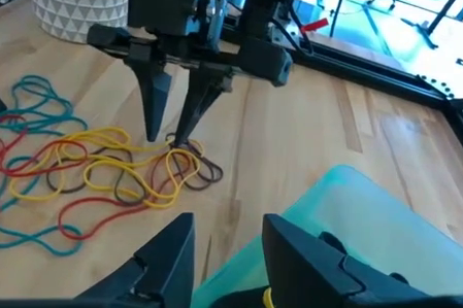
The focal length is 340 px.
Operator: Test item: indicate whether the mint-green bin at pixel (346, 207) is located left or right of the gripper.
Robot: Right, that's it.
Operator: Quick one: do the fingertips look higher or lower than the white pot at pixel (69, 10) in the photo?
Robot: In the photo, the fingertips appear lower than the white pot at pixel (69, 10).
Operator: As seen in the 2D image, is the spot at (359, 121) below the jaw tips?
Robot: No.
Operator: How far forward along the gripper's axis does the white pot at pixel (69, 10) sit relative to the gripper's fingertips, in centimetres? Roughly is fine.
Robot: It's 37 cm.
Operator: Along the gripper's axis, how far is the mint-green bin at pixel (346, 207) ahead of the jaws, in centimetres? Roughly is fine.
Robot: About 22 cm, forward only.
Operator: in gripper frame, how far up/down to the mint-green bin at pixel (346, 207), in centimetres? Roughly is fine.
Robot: Go 10 cm down.
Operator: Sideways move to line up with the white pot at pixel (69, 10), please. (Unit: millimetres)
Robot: Close to 181 mm to the left.
